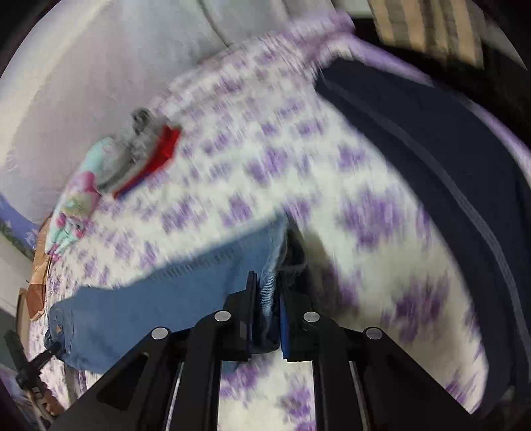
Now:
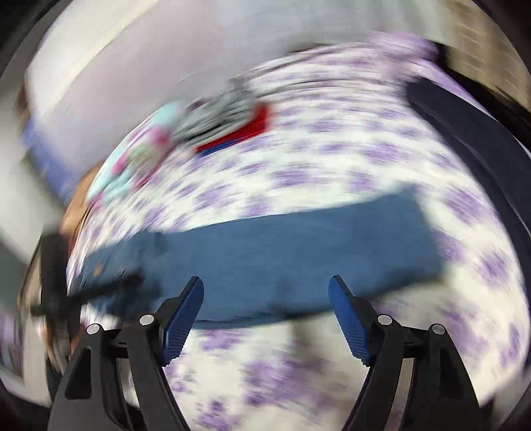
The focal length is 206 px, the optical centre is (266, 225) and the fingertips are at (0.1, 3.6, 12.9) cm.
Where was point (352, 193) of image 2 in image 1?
[227, 230]
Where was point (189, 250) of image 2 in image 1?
[111, 304]
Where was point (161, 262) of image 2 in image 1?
[97, 315]
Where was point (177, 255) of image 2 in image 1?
[105, 309]
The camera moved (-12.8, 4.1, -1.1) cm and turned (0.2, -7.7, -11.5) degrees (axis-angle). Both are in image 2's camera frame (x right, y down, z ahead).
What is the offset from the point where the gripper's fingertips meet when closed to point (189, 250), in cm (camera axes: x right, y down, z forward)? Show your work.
Match in image 1: (111, 304)
Lens distortion: too large to triangulate
Depth ≈ 27.8 cm
Right of the camera ≈ -11.0 cm
Down from the camera ≈ 3.6 cm
From the fingertips = (right, down, depth) - fingertips = (-11.0, 3.6, 27.8) - (0.1, 3.6, 12.9) = (-11.1, 0.0, 14.9) cm
Is that point where the fingertips would close? no
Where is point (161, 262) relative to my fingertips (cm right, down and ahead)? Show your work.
Match in image 1: (97, 315)
Lens distortion: too large to triangulate
Depth ≈ 28.5 cm
Right of the camera ≈ -16.2 cm
Down from the camera ≈ 5.6 cm
From the fingertips = (right, down, depth) - fingertips = (-16.2, 5.6, 28.5) - (0.1, 3.6, 12.9) = (-16.3, 2.0, 15.6) cm
Is that point where the fingertips would close? no
